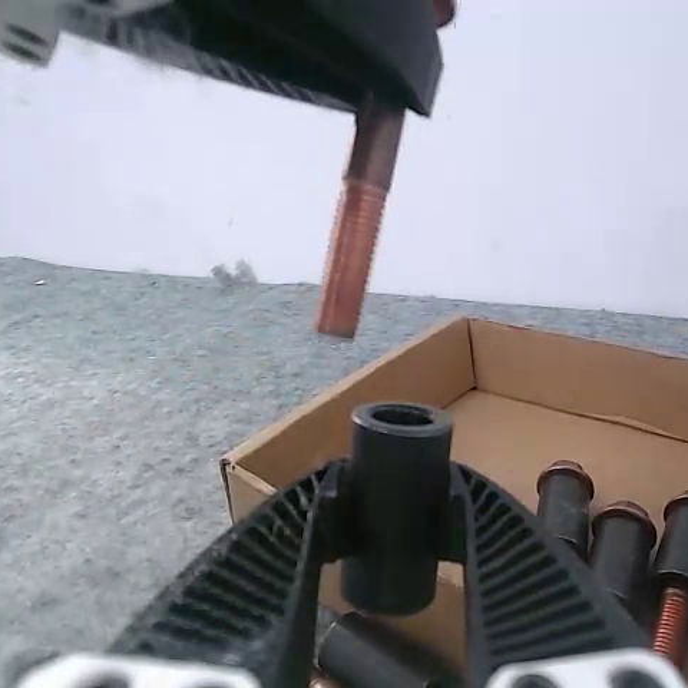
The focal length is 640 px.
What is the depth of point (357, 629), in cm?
18.4
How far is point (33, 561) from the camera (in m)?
0.236
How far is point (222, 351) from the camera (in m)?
0.401
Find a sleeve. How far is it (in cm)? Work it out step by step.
Position in the image: (397, 480)
Endpoints: (391, 614), (404, 403)
Span in the image = sqrt((404 - 391)**2 + (614 - 403)**2) = 211 px
Physical span ~ 3.8 cm
Depth = focal length * physical span / span in the image = 640 * 3.8 / 211 = 11.5 cm
